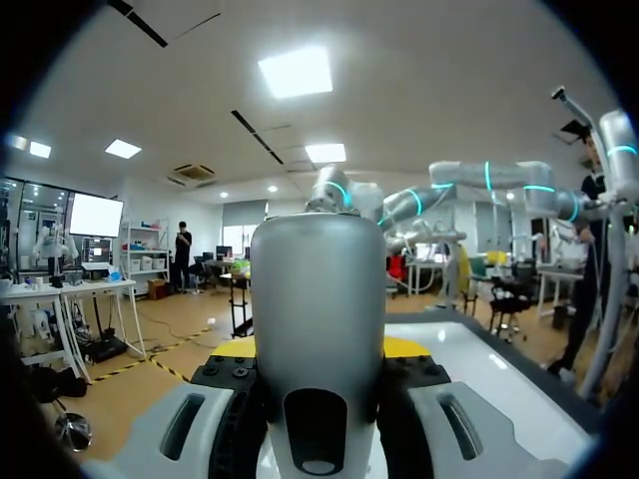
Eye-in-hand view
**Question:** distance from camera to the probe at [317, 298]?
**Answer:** 66 millimetres.

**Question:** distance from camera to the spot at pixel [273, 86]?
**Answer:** 1532 millimetres.

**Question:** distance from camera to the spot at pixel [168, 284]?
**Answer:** 3573 millimetres.

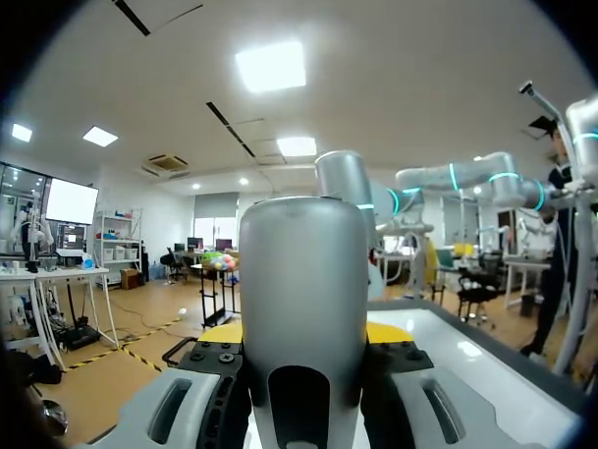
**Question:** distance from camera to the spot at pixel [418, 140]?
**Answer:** 2729 millimetres.

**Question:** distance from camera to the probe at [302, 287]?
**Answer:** 67 millimetres.

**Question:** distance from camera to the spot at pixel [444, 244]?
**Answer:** 4131 millimetres.

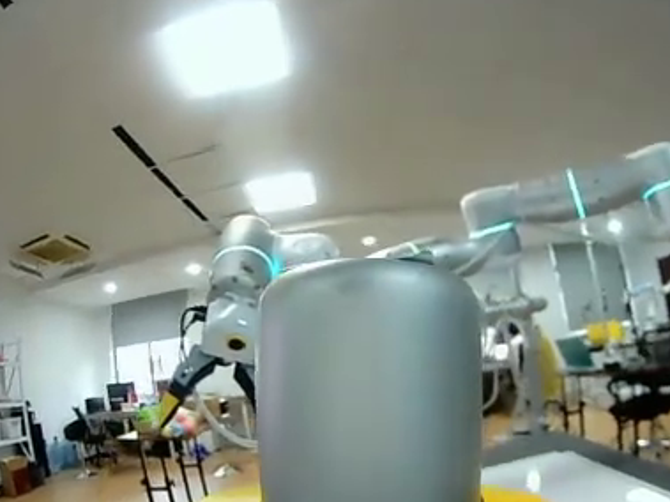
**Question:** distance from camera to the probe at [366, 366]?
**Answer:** 68 millimetres.

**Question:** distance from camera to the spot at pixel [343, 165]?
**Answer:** 3193 millimetres.

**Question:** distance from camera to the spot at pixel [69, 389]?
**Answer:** 4080 millimetres.

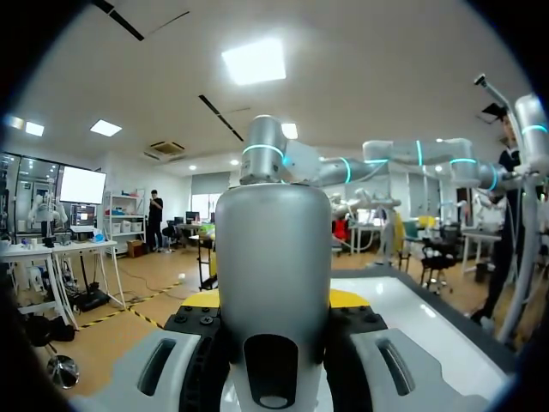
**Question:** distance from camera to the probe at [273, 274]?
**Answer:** 66 millimetres.

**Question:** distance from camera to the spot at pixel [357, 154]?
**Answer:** 3903 millimetres.

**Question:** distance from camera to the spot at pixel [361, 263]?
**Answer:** 3242 millimetres.

